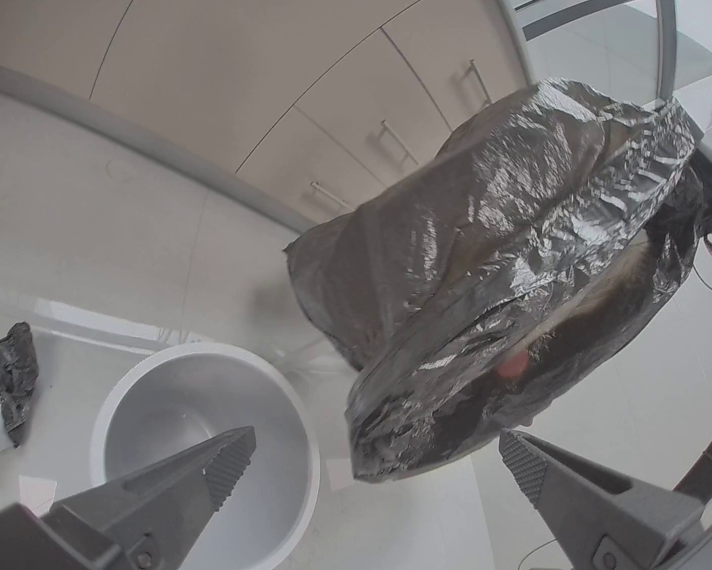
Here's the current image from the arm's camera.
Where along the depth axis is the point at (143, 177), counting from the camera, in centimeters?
49.8

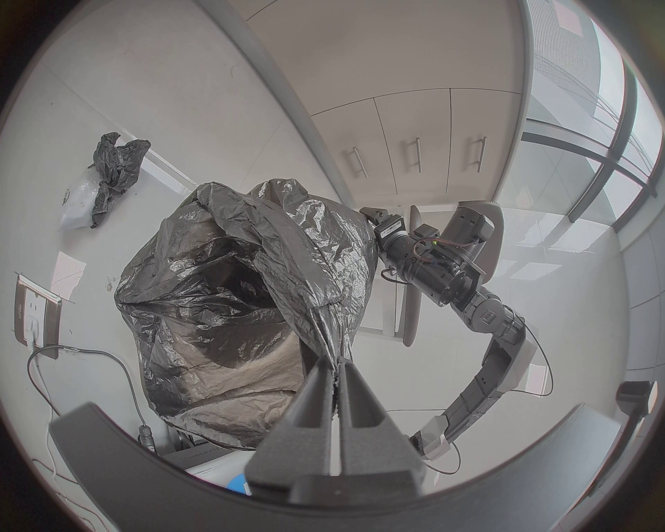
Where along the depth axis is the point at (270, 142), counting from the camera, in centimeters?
50.7

